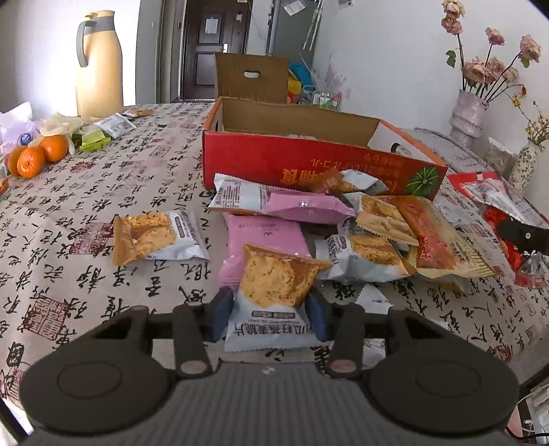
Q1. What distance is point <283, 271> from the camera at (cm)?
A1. roughly 13.6 cm

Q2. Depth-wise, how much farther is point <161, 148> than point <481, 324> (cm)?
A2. roughly 20.0 cm

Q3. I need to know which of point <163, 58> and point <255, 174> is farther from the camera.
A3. point <163, 58>

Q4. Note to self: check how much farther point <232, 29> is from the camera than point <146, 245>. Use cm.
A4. roughly 328.1 cm

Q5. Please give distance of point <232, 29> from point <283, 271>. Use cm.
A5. roughly 490.1 cm

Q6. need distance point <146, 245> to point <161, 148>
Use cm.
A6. roughly 24.3 cm

